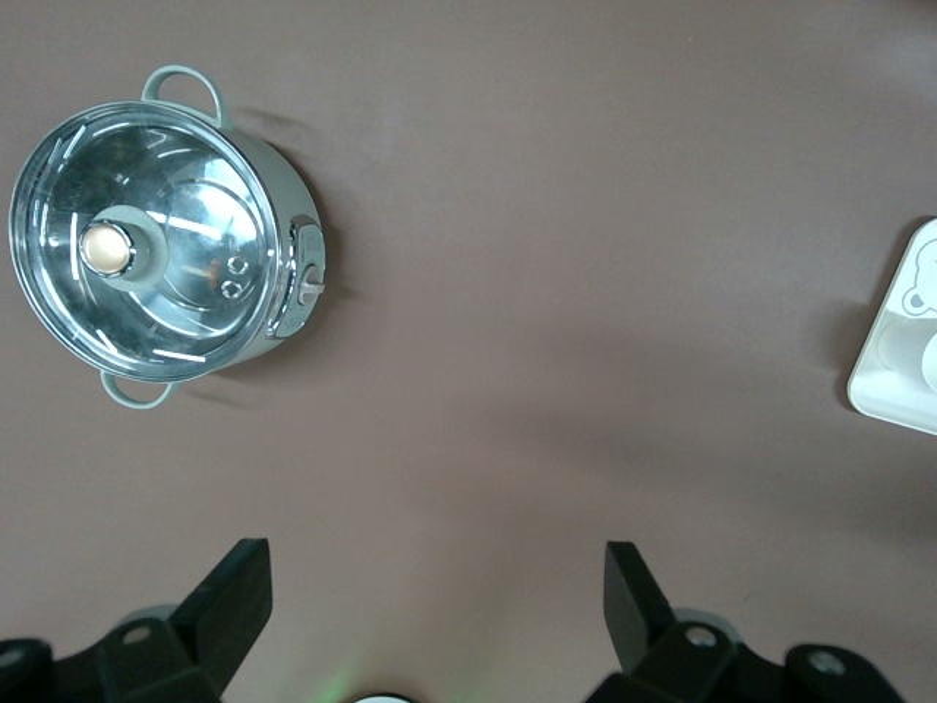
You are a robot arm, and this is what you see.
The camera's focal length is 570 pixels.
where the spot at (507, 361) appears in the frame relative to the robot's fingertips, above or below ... above
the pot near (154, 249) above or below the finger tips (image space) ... above
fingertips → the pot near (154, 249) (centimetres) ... 42
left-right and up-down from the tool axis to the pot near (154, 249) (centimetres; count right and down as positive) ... [-25, -12]
